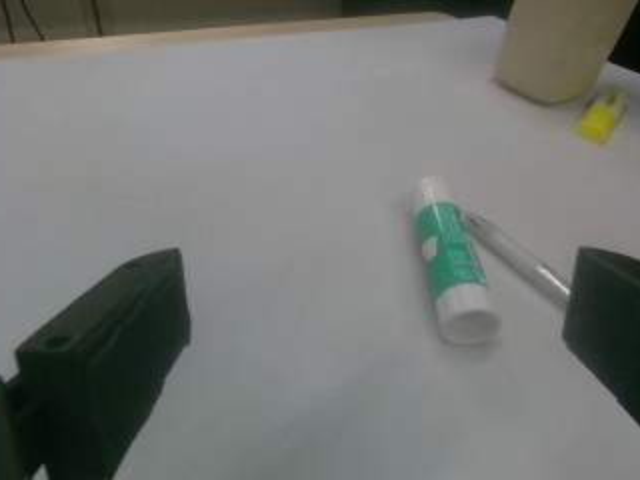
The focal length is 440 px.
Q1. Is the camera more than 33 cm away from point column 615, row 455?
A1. No.

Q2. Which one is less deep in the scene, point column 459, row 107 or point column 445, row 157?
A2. point column 445, row 157

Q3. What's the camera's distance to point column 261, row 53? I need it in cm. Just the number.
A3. 42.1

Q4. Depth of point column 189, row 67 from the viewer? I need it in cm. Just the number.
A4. 37.8

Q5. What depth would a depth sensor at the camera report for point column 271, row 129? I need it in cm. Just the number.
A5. 31.4

